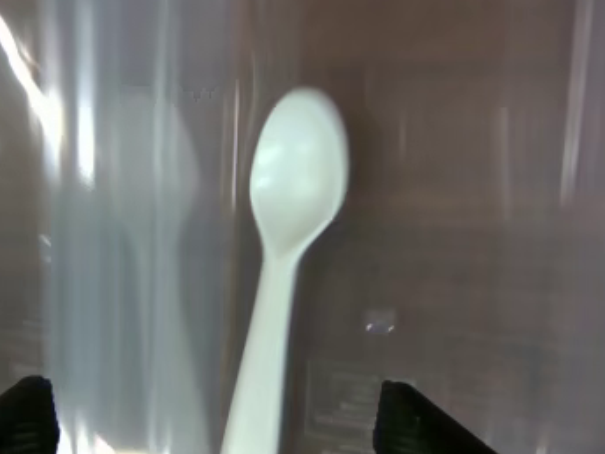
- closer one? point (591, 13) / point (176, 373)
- point (591, 13)
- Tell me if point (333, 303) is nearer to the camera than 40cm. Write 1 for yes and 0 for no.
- 1
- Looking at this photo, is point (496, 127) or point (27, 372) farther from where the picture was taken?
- point (27, 372)
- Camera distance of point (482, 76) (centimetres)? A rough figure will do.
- 20cm
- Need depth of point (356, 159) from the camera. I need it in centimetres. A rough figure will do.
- 21cm
